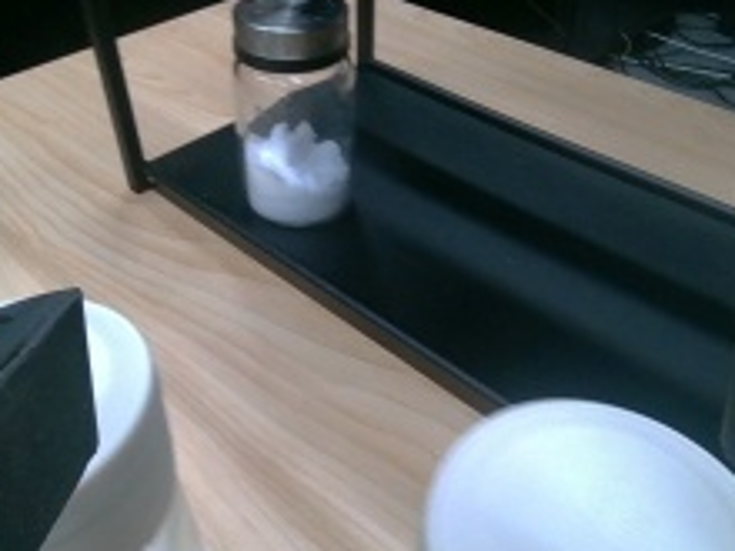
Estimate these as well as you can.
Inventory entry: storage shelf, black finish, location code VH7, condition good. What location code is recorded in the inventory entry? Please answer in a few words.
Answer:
VH7
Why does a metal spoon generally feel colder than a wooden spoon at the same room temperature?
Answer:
Metal conducts heat away from the hand more quickly than wood does.
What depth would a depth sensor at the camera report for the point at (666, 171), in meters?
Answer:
Approximately 0.442 m.
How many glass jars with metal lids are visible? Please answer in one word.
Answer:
One
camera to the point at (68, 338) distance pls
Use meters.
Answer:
About 0.086 m.
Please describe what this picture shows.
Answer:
A glass jar with a metal lid and white contents stands on a black rack on a light wooden surface, with white objects in the foreground.
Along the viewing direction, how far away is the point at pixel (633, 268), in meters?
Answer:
I'd say 0.352 m.
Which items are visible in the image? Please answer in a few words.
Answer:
Glass jar, black rack, wooden surface, white objects
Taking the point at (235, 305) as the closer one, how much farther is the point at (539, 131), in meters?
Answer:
By about 0.096 m.
